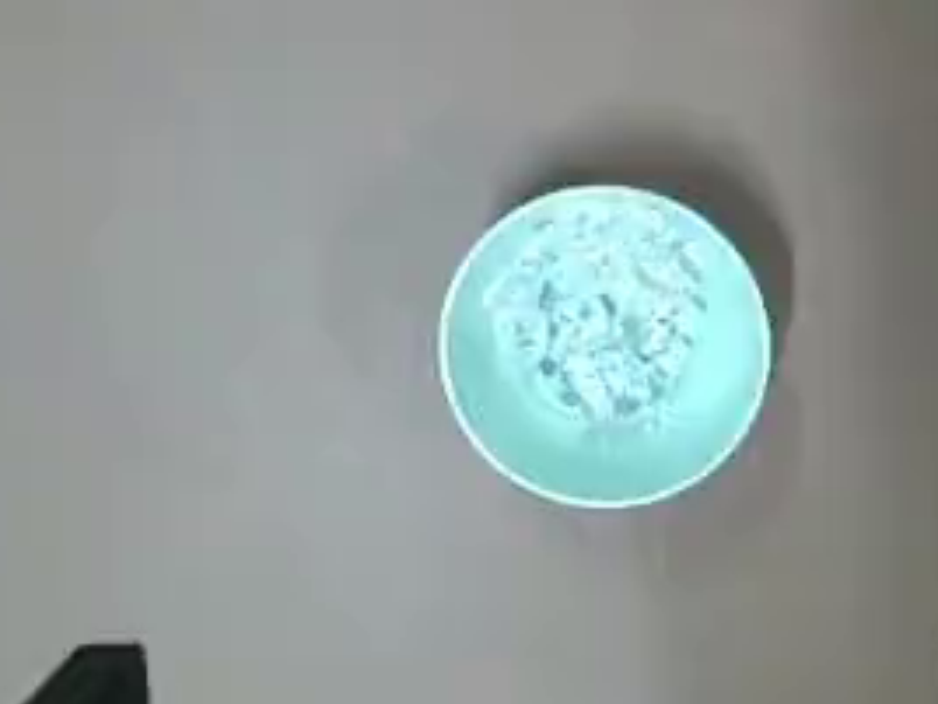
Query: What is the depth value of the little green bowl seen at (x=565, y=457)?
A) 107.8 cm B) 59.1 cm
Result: B)
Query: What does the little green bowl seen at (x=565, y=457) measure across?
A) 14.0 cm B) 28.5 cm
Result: A)
